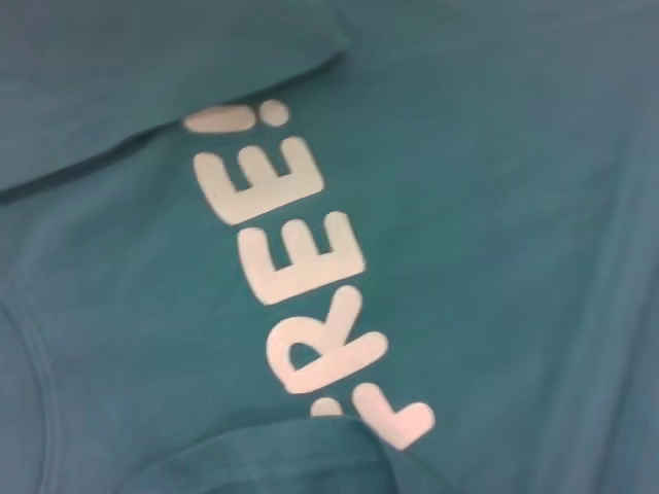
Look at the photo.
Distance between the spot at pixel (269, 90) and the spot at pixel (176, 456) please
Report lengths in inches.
Approximately 6.7 inches.

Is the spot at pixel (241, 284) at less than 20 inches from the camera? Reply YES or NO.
YES

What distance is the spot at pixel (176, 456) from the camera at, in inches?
8.9 inches, roughly.

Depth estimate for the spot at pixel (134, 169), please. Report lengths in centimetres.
Roughly 26.1 centimetres.

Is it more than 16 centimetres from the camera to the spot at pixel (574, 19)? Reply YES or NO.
YES

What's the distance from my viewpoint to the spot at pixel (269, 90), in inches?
11.8 inches or so.

